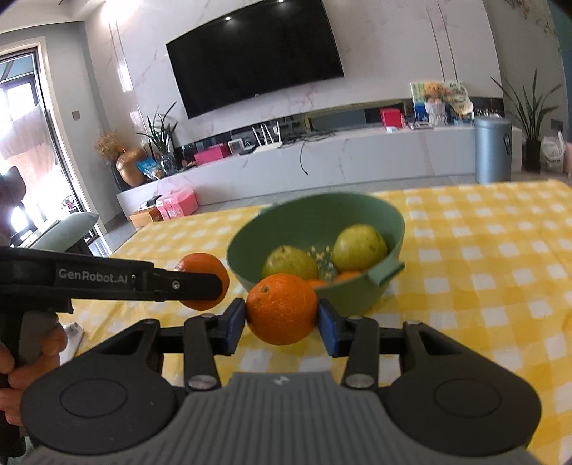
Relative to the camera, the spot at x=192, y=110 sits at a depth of 1.81 metres.
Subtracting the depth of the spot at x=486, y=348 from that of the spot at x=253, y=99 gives 1.57 metres.
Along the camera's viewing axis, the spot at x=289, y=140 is 1.77 metres out.
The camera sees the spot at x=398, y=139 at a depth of 1.43 metres.
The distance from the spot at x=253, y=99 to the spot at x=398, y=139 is 1.05 metres.
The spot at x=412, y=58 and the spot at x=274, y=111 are 1.05 metres apart.
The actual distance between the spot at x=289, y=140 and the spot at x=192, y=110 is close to 0.81 metres.
